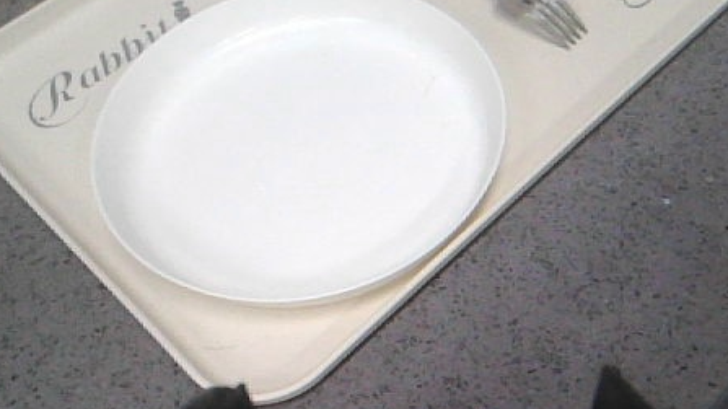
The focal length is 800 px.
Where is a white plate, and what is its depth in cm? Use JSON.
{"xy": [303, 139], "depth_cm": 37.2}
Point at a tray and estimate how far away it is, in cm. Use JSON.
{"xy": [25, 93], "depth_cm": 40.4}
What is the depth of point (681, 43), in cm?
38.5
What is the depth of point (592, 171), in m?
0.355
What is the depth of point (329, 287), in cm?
32.6
